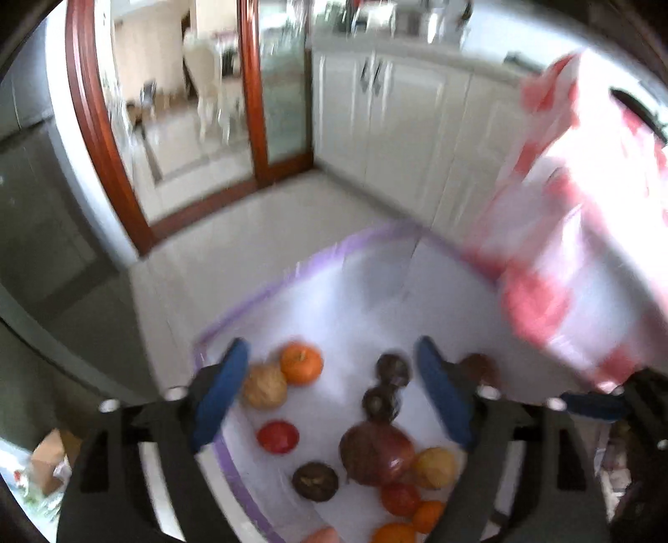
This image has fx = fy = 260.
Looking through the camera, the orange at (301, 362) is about 23.3 cm away.
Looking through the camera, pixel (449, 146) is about 70.2 cm away.
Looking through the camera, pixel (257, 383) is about 21.1 cm away.
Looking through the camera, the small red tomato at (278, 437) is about 18.8 cm away.
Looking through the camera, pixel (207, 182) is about 140.8 cm away.
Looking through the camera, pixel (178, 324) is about 79.9 cm away.
